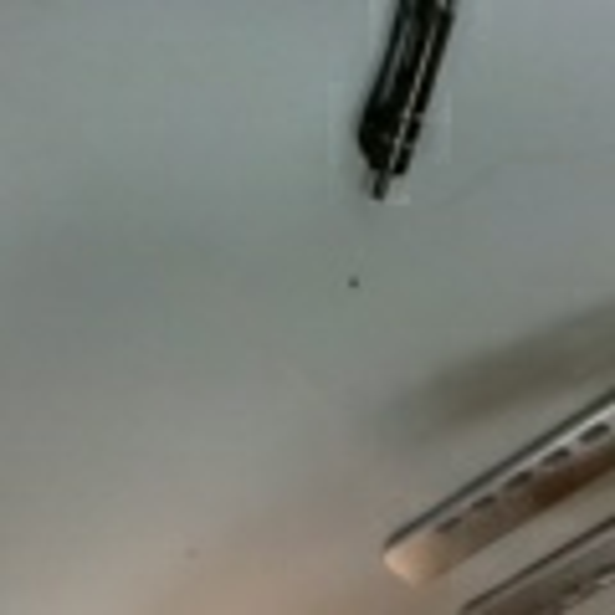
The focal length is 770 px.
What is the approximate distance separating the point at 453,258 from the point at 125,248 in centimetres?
9.9

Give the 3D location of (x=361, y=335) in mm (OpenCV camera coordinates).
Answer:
(9, 1, 248)

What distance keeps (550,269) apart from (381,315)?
54 millimetres

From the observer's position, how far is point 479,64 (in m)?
0.212

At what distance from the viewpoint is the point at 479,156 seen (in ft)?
0.733

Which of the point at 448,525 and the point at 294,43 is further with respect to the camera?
the point at 448,525

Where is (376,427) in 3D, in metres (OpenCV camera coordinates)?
(0.015, 0.033, 0.264)

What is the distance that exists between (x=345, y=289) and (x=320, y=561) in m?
0.110

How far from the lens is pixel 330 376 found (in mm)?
254

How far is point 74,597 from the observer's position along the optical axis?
0.967 ft

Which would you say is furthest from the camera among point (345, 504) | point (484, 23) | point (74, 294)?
point (345, 504)

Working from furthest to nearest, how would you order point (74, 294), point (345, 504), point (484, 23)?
1. point (345, 504)
2. point (74, 294)
3. point (484, 23)

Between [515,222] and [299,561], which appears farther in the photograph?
[299,561]

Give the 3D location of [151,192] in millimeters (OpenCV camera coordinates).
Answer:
(-53, -41, 226)

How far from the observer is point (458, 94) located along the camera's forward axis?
216 millimetres

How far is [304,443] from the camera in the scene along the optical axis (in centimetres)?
26.6

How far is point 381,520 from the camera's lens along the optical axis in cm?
28.2

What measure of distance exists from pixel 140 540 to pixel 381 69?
18.3cm

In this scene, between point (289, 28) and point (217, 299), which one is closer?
point (289, 28)

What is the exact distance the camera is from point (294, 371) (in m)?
0.253

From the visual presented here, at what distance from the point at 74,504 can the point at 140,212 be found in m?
0.112

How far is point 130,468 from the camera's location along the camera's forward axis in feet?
0.882

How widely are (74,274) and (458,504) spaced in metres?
0.153
